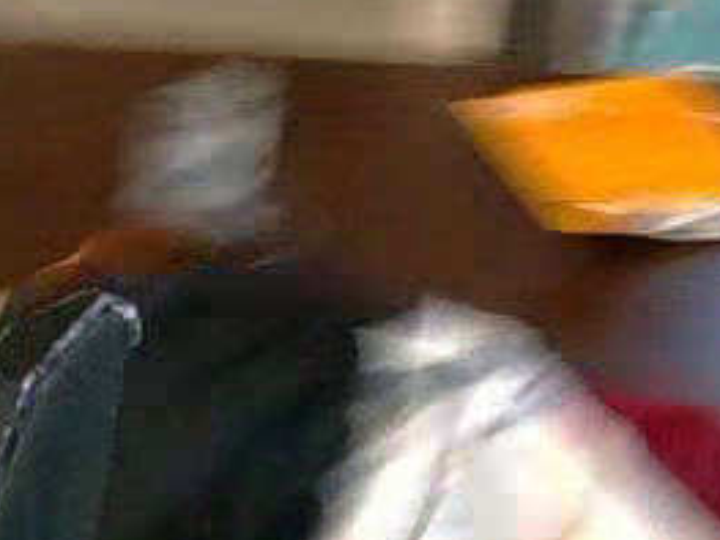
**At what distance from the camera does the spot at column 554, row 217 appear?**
514 millimeters.

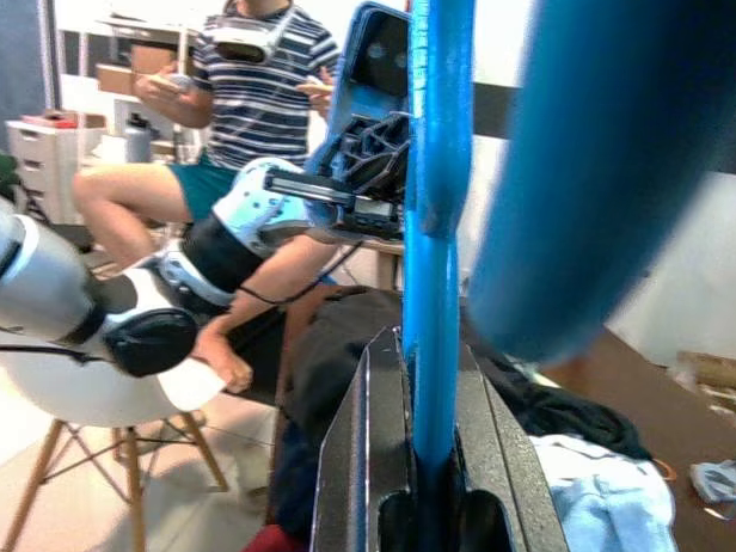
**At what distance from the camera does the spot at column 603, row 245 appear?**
88 millimeters.

